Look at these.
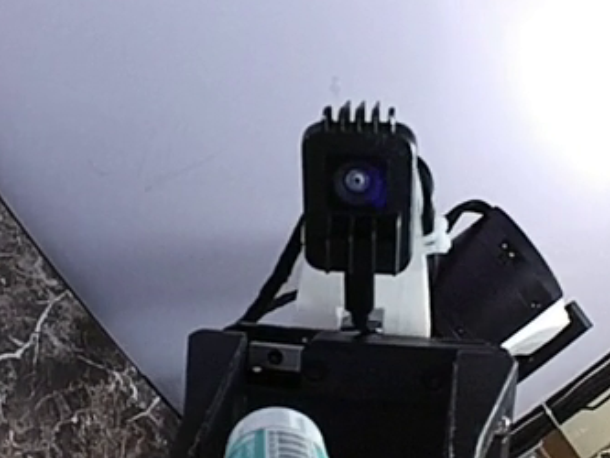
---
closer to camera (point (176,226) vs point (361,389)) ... point (361,389)
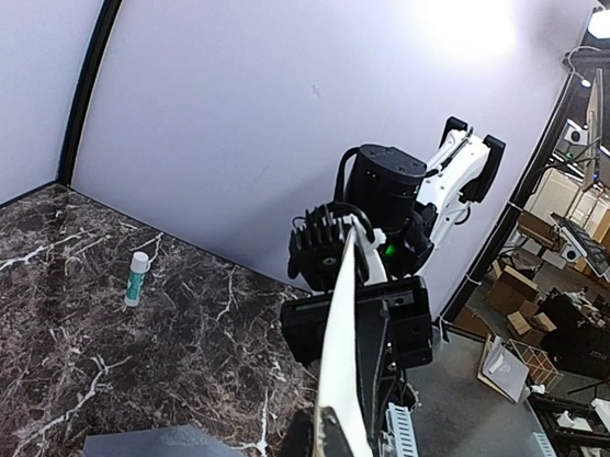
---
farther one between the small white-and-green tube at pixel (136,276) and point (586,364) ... point (586,364)
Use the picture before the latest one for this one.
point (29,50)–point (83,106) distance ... 10.8 cm
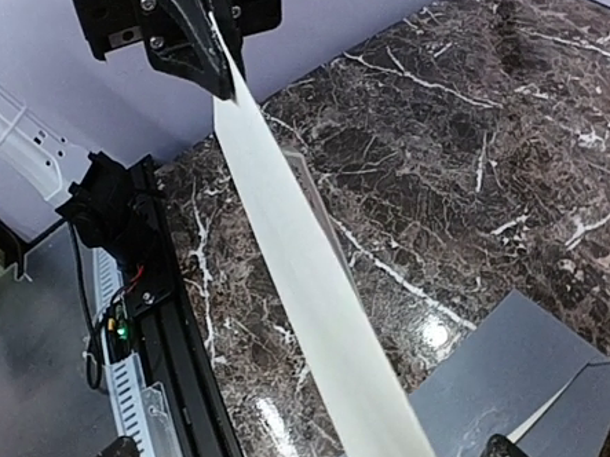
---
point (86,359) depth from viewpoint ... 51.0 cm
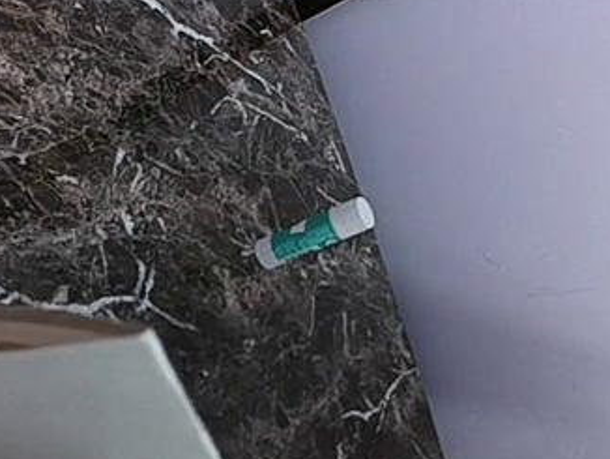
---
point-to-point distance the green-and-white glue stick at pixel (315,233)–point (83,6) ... 22.5 cm
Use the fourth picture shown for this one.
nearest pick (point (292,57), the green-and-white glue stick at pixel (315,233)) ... the green-and-white glue stick at pixel (315,233)
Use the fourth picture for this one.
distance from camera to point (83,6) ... 40.0 cm
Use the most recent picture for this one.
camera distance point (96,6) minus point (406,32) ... -37.9 cm
